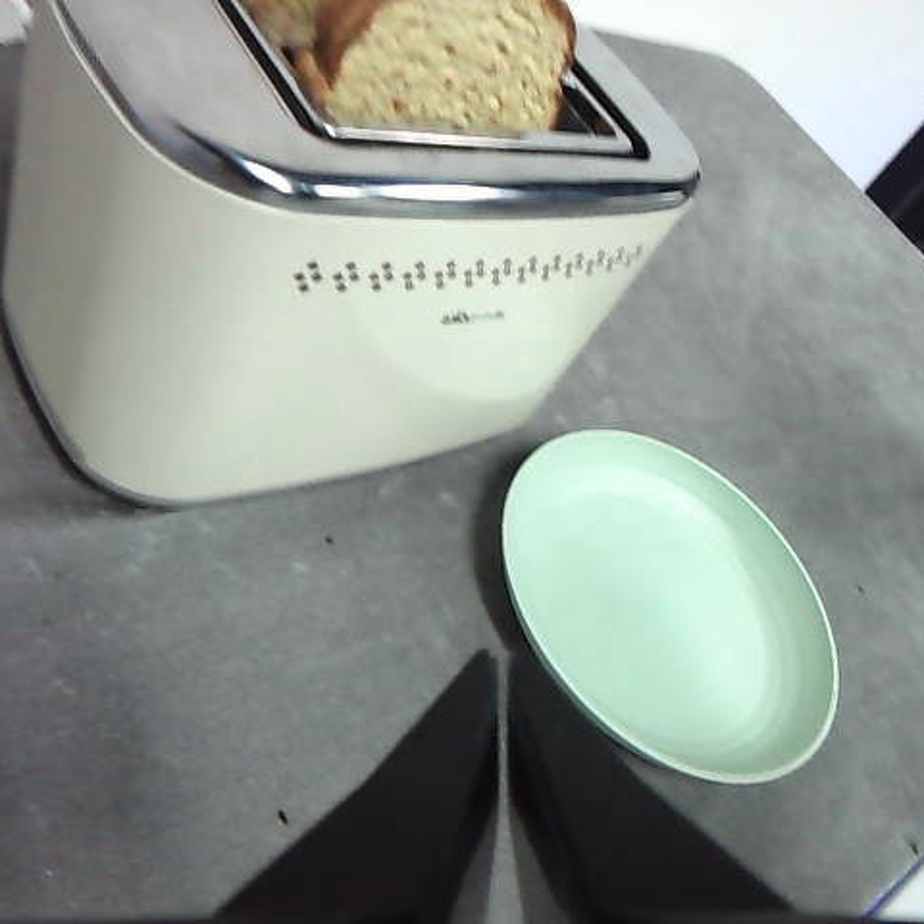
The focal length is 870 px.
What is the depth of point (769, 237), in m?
0.846
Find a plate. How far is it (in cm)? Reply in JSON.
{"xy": [667, 605], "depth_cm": 47.0}
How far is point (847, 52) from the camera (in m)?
1.281
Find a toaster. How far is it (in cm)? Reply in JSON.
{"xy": [264, 297], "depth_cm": 27.5}
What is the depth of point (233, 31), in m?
0.280
